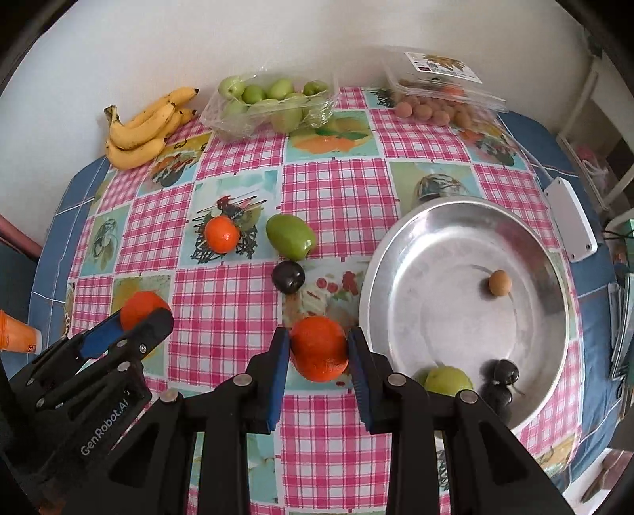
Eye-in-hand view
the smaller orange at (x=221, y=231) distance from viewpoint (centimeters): 22.1
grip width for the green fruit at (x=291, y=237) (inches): 1.4
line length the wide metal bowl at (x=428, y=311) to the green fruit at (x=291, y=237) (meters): 0.141
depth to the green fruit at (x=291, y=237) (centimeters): 20.9
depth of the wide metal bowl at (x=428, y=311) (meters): 0.206
